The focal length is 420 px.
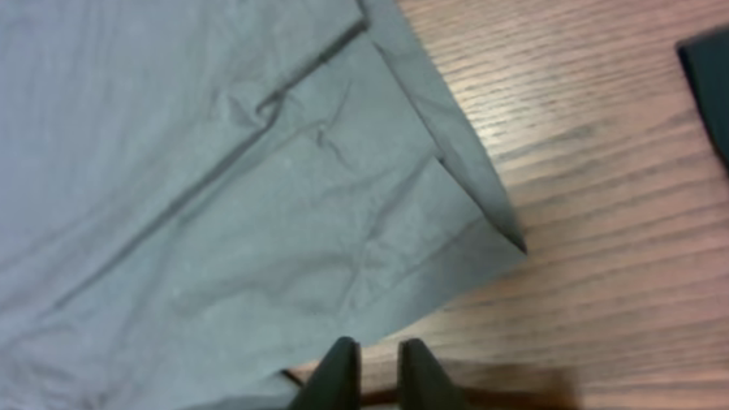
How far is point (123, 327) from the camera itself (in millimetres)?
266

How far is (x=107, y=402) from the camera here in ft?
0.891

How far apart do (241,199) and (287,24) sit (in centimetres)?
10.0

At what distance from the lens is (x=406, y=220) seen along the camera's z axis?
215 millimetres

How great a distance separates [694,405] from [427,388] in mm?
188

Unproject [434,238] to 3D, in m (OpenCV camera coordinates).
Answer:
(0.035, 0.017, 0.212)

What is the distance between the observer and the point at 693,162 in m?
0.180

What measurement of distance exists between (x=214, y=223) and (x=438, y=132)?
0.137 metres

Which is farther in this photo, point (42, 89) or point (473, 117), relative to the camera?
point (42, 89)

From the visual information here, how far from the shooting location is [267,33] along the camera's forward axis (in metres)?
0.234

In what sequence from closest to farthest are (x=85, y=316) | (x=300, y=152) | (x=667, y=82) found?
(x=667, y=82) → (x=300, y=152) → (x=85, y=316)

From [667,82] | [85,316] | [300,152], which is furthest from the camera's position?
[85,316]

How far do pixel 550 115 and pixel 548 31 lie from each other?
0.039m

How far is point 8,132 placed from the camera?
0.942ft

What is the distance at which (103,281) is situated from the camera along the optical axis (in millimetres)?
269

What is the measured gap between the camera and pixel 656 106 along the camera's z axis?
0.600 feet

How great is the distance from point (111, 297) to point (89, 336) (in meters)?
0.032

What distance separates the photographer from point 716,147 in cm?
17.5

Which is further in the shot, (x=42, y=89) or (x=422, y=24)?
(x=42, y=89)

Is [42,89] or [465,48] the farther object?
[42,89]

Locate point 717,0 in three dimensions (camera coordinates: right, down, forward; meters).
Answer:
(0.152, -0.088, 0.175)

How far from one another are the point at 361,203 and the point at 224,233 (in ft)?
0.274

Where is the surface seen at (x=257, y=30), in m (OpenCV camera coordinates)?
(-0.059, -0.097, 0.235)
